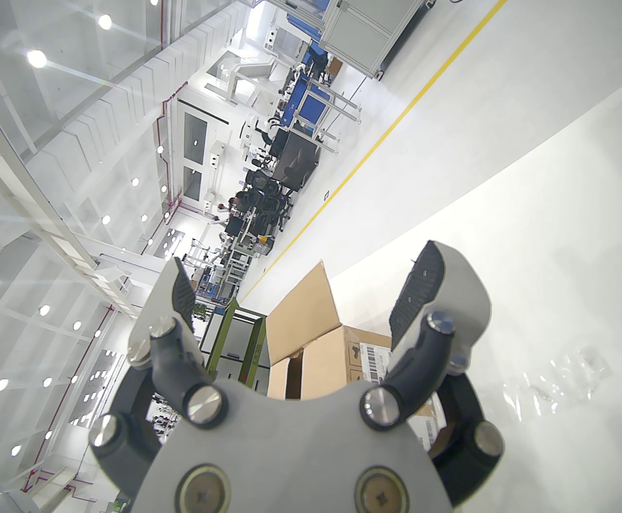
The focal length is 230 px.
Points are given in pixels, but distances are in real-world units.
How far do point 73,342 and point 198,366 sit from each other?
696.8cm

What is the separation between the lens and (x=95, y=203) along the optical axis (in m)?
3.824

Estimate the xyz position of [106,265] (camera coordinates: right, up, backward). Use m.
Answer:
(-3.500, -0.370, -4.039)

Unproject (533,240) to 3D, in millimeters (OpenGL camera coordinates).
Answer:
(314, 6, -288)

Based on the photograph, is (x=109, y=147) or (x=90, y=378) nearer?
(x=109, y=147)

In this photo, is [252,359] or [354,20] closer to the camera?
[252,359]

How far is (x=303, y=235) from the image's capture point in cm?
338.7

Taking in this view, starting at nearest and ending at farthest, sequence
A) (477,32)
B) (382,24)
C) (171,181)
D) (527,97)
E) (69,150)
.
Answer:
(527,97), (477,32), (382,24), (69,150), (171,181)

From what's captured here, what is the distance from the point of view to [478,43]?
1422mm

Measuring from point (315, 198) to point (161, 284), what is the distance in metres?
3.462

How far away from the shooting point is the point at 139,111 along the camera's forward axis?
11.918 ft

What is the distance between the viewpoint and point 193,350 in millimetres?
74

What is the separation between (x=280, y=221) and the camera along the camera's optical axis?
14.211ft

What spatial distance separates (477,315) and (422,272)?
24mm

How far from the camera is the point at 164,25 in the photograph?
3792 millimetres

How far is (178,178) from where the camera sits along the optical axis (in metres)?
5.661

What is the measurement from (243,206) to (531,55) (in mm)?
3764

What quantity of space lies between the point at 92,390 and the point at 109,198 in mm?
4158

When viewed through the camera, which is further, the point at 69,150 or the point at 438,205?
the point at 69,150

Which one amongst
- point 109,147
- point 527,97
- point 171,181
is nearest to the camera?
point 527,97

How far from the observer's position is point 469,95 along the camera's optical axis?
1363mm

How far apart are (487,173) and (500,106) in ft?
1.334

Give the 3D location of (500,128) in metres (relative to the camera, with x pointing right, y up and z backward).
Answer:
(1.006, 0.586, -1.080)
